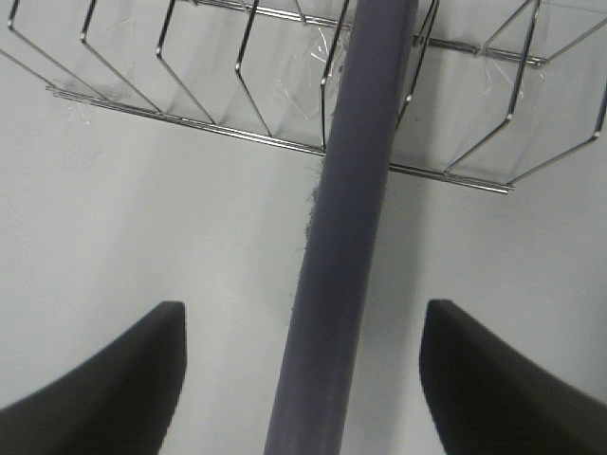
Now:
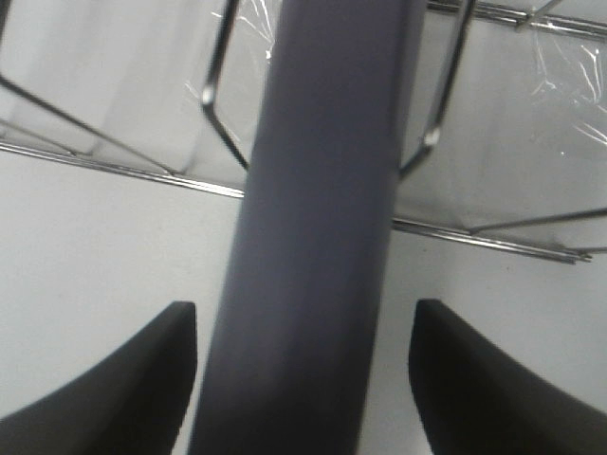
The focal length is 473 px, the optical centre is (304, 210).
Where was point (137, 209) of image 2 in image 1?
[245, 158]
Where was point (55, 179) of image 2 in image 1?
[197, 139]
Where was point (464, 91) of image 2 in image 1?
[443, 92]
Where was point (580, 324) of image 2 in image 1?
[508, 229]
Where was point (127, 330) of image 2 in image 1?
[237, 229]
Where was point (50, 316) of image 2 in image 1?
[191, 220]
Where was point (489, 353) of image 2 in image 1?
on the gripper
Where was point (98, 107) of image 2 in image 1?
[224, 97]
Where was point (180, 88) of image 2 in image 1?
[273, 87]
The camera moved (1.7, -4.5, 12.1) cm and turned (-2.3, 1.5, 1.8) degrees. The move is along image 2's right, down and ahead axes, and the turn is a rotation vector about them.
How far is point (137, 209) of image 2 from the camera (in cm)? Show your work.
Match in image 1: (245, 158)
Lens distortion: small
Corrected for the turn = (245, 158) rotated by (2.3, -1.5, -1.8) degrees = (230, 141)
Disparity in x = 230 − 137 = 93 px
Pixels from centre = 230 − 304 = -74 px
Depth = (focal length × move right − pixels from centre × move ahead) ÷ disparity = (473 × 1.7 − (-74) × 12.1) ÷ 93 = (804.1 − (-895.4)) ÷ 93 = 1699.5 ÷ 93 = 18.3 cm
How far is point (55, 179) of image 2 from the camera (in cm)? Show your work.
Match in image 1: (197, 139)
Lens distortion: small
Corrected for the turn = (197, 139) rotated by (2.3, -1.5, -1.8) degrees = (181, 123)
Disparity in x = 181 − 55 = 126 px
Pixels from centre = 181 − 304 = -123 px
Depth = (focal length × move right − pixels from centre × move ahead) ÷ disparity = (473 × 1.7 − (-123) × 12.1) ÷ 126 = (804.1 − (-1488.3)) ÷ 126 = 2292.4 ÷ 126 = 18.2 cm
